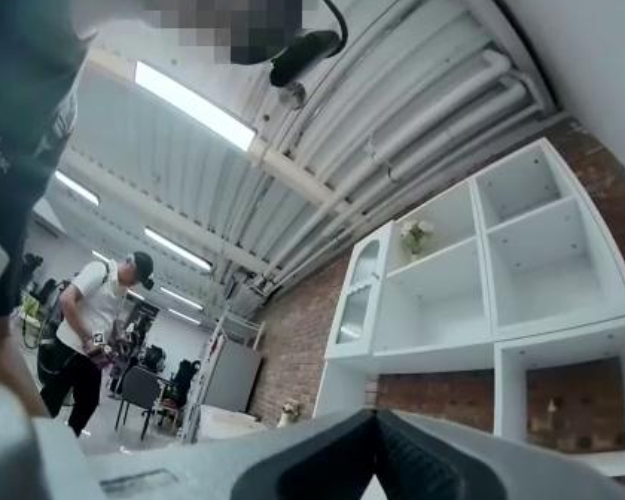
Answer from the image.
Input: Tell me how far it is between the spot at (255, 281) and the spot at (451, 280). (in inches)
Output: 141.0 in
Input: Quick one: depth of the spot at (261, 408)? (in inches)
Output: 86.0 in
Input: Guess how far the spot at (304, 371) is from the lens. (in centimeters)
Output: 178.1 cm
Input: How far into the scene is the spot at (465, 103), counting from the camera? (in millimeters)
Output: 1134 mm
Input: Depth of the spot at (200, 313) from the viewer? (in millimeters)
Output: 6447 mm
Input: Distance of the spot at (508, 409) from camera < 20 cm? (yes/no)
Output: no
